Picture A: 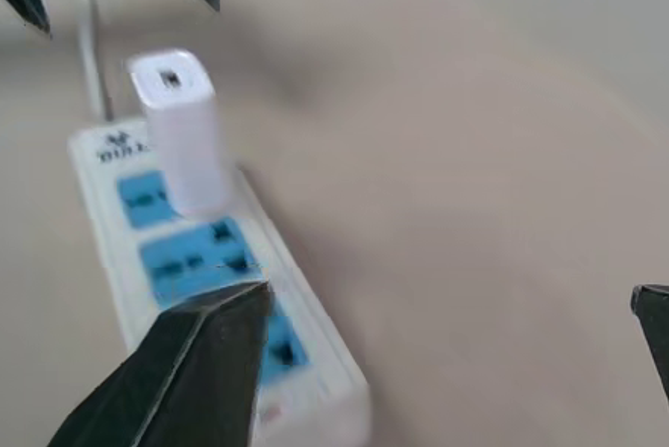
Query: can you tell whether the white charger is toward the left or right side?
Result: left
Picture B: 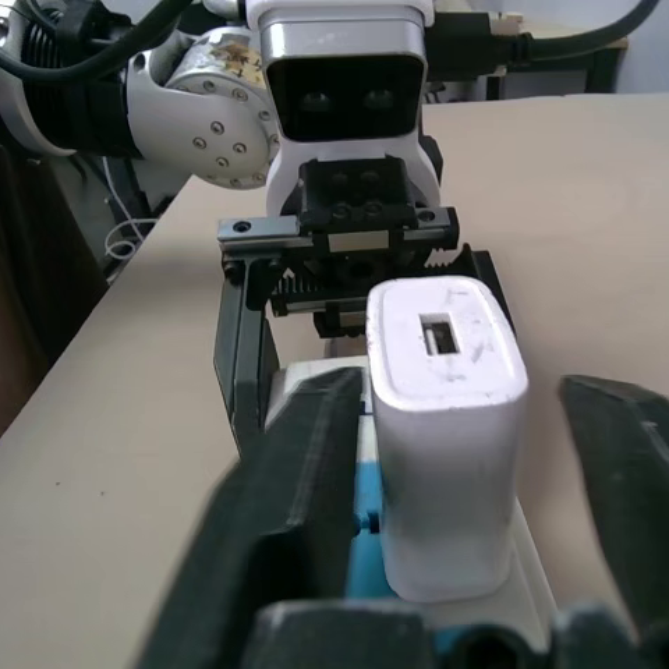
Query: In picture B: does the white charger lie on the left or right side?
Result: right
